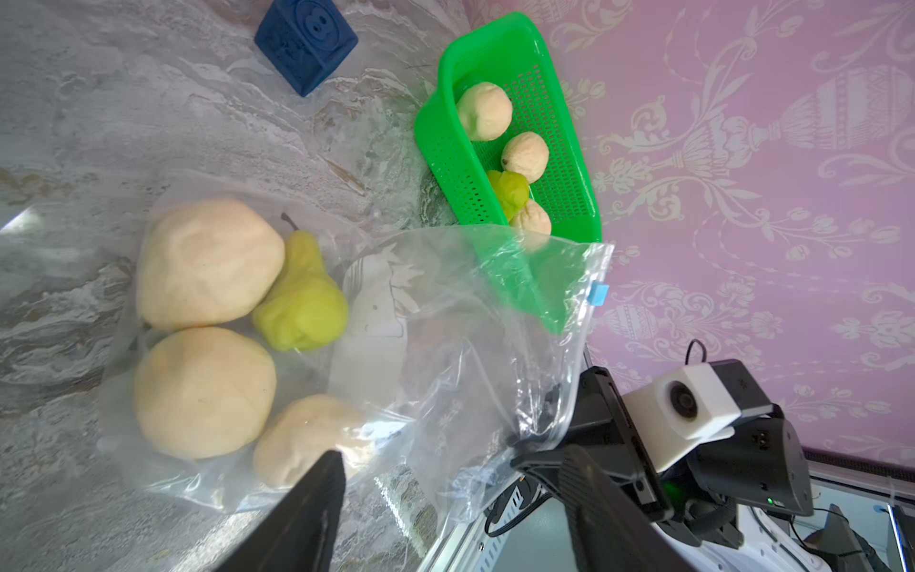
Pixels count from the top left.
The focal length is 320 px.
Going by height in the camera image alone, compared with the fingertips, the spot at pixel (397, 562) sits lower.
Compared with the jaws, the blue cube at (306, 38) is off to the left.
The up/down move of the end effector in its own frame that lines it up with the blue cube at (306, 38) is 135 mm up.
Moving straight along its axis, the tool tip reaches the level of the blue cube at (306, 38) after 258 mm.
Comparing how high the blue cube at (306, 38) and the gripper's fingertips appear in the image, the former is higher.
